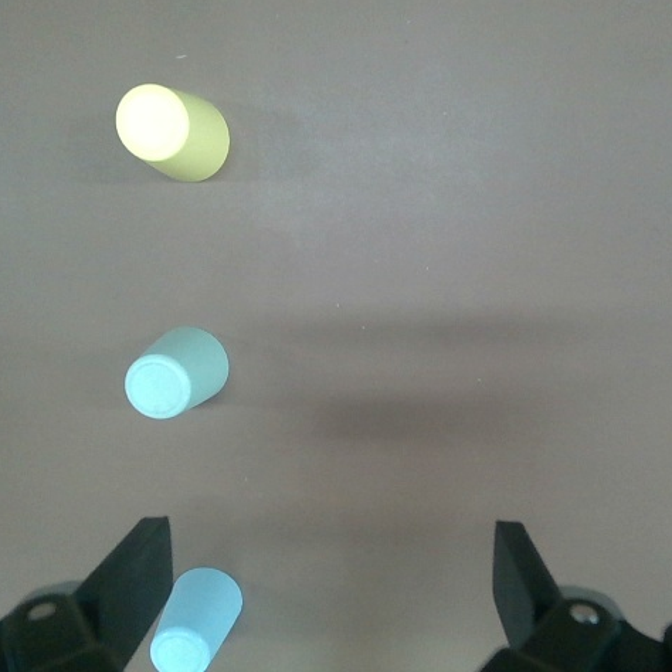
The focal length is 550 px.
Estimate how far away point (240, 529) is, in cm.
57.0
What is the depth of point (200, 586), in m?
0.560
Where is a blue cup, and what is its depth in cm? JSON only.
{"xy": [183, 370], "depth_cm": 45.6}
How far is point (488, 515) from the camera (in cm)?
56.1
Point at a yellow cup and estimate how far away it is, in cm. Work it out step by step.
Pixel: (168, 126)
Edges: (120, 100), (224, 159)
Span in the image = sqrt((224 - 120)^2 + (159 - 100)^2) = 120 px
True span: about 9.9 cm
Depth = focal length * true span / span in the image = 550 * 9.9 / 120 = 45.4 cm
